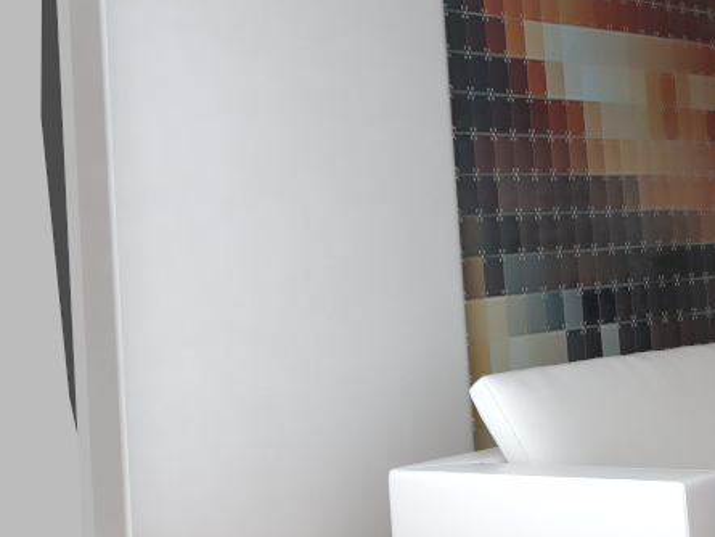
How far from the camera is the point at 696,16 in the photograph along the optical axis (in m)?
5.99

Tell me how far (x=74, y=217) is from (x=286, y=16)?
1009 mm

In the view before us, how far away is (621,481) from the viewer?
11.1ft

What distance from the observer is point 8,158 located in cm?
559

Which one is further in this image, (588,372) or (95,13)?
(588,372)

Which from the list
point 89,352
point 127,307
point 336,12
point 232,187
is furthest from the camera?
point 336,12

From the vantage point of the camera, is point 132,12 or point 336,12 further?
point 336,12

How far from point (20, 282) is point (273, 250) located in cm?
159

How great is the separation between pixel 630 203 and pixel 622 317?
18.1 inches

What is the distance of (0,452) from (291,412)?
1483 millimetres

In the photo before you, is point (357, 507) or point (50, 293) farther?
point (50, 293)

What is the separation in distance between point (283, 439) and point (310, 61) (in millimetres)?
1164

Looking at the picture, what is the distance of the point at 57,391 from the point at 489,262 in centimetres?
177

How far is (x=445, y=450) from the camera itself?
15.7 ft

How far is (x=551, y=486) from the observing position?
11.5ft

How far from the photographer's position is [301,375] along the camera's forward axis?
4376 mm

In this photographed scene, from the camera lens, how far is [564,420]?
3.96 m

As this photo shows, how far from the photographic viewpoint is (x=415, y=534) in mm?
3867

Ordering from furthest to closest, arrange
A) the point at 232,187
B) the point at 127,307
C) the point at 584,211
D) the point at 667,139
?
the point at 667,139 → the point at 584,211 → the point at 232,187 → the point at 127,307

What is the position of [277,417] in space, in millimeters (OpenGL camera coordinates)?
(-233, -437, -4304)

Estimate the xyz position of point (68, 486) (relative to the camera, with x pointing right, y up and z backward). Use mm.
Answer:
(-1061, -800, -5490)

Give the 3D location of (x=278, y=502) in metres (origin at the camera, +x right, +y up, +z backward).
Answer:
(-0.23, -0.68, -4.29)

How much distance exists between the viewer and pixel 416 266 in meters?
4.74
